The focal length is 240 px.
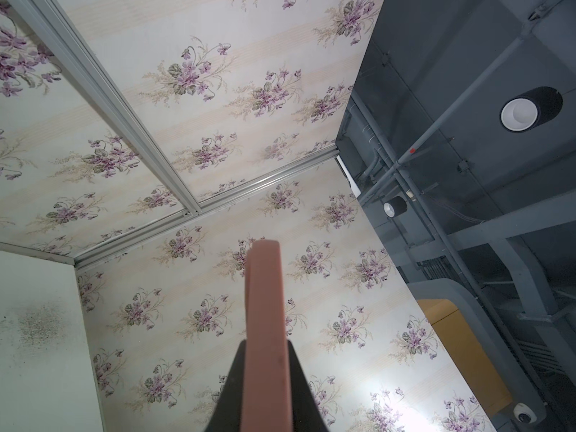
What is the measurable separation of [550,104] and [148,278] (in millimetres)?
1843

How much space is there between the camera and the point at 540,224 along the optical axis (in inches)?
68.09

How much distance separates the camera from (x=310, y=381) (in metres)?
0.735

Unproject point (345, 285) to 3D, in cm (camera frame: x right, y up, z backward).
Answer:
(18.4, -21.5, -82.8)

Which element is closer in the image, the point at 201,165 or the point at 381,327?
the point at 201,165

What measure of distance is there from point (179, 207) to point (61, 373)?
47.7cm

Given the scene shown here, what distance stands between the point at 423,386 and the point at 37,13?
3.519 feet

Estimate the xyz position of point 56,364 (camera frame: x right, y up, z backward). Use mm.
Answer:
(-521, -311, -499)

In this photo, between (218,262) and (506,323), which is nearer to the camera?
(218,262)

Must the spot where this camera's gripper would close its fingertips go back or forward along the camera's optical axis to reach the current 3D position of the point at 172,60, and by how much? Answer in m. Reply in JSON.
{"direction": "forward", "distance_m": 0.303}

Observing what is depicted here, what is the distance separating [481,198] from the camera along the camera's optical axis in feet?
8.551

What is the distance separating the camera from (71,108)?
372 mm

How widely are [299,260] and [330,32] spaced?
595mm

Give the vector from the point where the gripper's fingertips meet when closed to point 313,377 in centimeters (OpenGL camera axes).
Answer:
(8.0, -40.1, -64.5)

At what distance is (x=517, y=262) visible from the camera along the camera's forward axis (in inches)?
76.84

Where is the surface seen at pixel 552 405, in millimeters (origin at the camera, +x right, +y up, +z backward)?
(1993, -1347, -2068)

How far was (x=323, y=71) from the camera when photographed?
1.979ft

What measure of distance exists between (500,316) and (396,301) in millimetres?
2093

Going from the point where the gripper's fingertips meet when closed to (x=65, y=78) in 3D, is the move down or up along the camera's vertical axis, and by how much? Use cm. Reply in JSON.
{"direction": "up", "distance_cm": 24.5}

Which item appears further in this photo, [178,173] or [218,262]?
[218,262]

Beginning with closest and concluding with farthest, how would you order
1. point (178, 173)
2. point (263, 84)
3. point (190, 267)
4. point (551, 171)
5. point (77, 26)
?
1. point (77, 26)
2. point (263, 84)
3. point (178, 173)
4. point (190, 267)
5. point (551, 171)

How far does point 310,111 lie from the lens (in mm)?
708

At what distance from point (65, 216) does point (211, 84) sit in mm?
476

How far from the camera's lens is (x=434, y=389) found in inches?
30.03

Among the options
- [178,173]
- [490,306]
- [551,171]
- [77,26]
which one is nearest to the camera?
[77,26]

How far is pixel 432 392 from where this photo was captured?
2.496 feet

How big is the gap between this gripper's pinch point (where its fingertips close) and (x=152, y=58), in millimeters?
460
